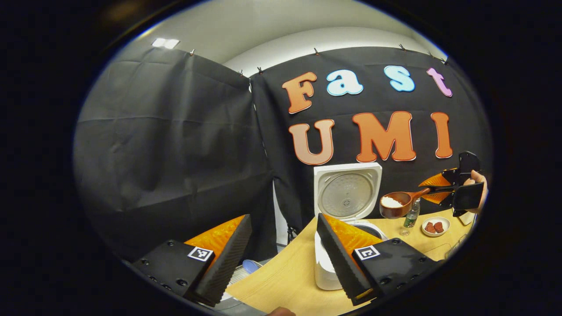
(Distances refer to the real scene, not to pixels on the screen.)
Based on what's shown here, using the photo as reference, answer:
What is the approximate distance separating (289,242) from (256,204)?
0.690 m

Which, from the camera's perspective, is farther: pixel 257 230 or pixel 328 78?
pixel 257 230

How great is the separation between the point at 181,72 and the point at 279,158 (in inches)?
40.65

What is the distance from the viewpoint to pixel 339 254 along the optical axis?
0.072 meters

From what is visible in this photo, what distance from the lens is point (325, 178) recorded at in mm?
424

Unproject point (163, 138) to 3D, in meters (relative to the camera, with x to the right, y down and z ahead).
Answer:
(-0.530, -0.112, 0.452)

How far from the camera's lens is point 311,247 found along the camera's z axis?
51.3 centimetres

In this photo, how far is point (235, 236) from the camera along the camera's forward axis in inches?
3.80

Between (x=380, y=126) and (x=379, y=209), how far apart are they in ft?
1.761

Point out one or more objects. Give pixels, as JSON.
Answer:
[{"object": "wooden spoon", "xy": [401, 203]}]

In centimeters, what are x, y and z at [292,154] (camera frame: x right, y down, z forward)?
(8.3, -4.9, 109.7)

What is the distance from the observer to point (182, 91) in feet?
1.755

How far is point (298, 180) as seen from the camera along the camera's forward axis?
1.107 metres

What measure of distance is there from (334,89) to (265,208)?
1144 mm

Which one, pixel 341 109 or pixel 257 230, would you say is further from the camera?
pixel 257 230

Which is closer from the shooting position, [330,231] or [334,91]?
[330,231]

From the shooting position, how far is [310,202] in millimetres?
1060

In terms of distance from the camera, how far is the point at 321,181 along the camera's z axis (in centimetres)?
42.9
